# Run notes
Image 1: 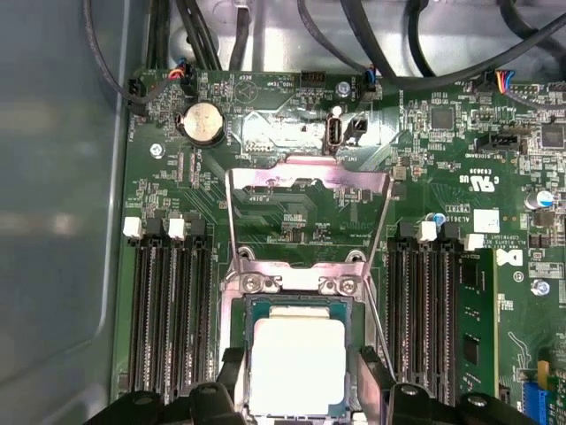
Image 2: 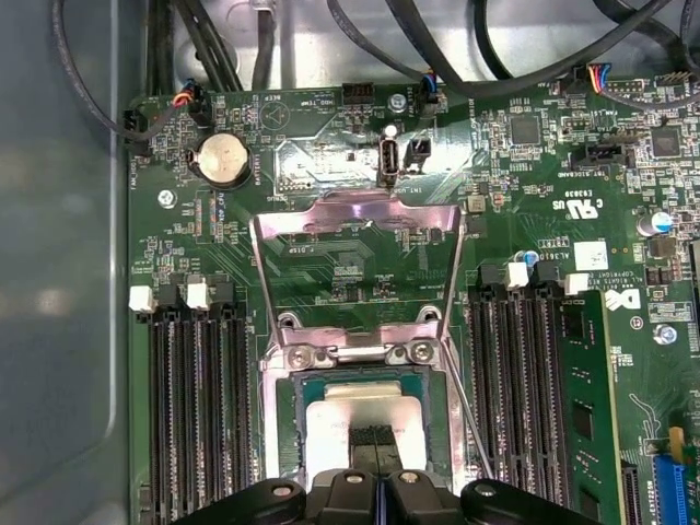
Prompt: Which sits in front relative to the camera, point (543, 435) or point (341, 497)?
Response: point (341, 497)

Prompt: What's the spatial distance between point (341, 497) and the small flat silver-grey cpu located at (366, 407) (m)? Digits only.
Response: 0.064

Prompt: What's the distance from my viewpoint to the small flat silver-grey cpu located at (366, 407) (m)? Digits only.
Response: 0.160

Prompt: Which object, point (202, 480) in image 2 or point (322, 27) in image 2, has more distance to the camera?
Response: point (322, 27) in image 2

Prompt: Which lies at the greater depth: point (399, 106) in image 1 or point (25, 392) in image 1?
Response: point (399, 106) in image 1

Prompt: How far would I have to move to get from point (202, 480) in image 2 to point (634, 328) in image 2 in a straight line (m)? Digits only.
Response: 0.178

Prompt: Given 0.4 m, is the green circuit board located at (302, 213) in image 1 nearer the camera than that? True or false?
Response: true

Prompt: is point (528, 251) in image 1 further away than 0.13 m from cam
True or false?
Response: true

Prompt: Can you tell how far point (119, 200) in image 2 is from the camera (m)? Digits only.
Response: 0.170

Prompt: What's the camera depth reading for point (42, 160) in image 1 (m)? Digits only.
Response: 0.121

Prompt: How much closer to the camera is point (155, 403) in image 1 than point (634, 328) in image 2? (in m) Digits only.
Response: 0.072

